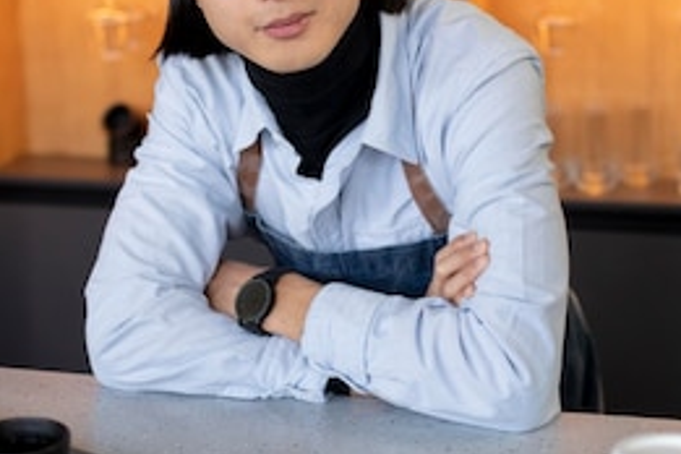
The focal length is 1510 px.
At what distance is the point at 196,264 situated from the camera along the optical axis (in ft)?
6.85

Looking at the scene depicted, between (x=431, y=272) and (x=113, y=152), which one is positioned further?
(x=113, y=152)

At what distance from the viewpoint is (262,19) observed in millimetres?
1959

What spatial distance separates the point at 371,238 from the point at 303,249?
10cm

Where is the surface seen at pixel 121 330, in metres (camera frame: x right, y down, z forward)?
(-0.27, 0.13, 1.93)

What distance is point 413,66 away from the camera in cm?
210

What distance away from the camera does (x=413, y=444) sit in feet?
5.48

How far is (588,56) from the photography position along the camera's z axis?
3.96 m

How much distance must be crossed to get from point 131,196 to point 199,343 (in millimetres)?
318

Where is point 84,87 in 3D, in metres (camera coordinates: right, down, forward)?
(-0.73, -0.40, 4.35)

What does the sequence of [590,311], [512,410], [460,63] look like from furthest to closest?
[590,311] > [460,63] > [512,410]

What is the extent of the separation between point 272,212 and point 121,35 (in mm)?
2070

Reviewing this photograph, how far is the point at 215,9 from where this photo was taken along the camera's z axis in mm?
1982

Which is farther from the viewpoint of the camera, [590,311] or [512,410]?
[590,311]

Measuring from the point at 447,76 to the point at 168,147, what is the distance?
1.36 ft

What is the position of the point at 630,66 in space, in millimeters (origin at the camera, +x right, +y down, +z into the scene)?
(763, -422, 3938)

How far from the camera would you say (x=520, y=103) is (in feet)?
6.54

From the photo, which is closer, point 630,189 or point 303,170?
point 303,170

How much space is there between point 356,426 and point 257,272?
395 mm

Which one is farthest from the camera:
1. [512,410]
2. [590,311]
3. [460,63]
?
[590,311]

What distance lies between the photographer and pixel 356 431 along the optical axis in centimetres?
171

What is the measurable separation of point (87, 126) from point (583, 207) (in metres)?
1.51

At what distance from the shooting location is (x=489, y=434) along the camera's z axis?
5.58 ft
